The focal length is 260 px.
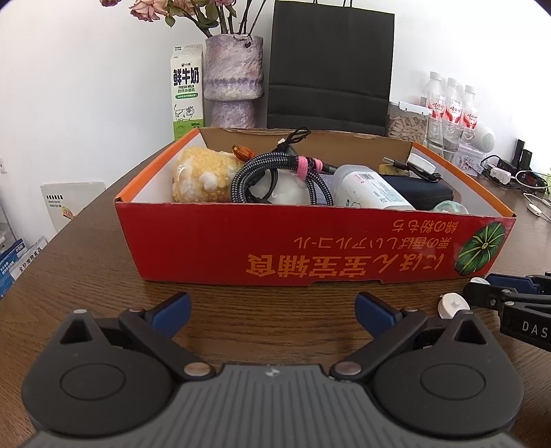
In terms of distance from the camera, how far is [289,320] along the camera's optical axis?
16.6 cm

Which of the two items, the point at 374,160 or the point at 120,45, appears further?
the point at 120,45

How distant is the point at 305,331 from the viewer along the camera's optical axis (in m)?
0.159

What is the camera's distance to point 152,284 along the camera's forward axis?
7.38 inches

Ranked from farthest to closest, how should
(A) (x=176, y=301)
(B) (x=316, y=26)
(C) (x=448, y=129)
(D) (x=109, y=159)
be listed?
1. (D) (x=109, y=159)
2. (C) (x=448, y=129)
3. (B) (x=316, y=26)
4. (A) (x=176, y=301)

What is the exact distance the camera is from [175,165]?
20.6 centimetres

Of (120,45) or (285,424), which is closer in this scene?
(285,424)

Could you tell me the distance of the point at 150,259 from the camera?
0.172 m

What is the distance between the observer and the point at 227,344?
5.86 inches

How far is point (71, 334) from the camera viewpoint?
0.065m

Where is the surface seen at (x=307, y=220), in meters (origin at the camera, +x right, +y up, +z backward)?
(0.020, 0.006, -0.152)

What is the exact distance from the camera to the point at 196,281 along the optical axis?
0.186 m

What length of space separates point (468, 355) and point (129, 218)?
0.185 metres

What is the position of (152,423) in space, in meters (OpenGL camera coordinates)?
(-0.024, -0.039, -0.037)

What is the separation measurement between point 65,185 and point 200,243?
3.269ft

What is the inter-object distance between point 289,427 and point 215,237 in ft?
0.428

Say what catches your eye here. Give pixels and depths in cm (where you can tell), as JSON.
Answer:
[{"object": "black paper bag", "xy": [330, 65], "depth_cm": 44.0}, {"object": "red cardboard box", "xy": [213, 248], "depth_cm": 16.5}, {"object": "flat white disc", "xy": [452, 303], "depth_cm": 16.0}, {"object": "white bottle", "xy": [372, 189], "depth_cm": 18.3}, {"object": "braided cable", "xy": [255, 172]}, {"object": "purple vase", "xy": [234, 75], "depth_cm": 45.3}]

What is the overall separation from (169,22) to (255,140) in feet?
1.108
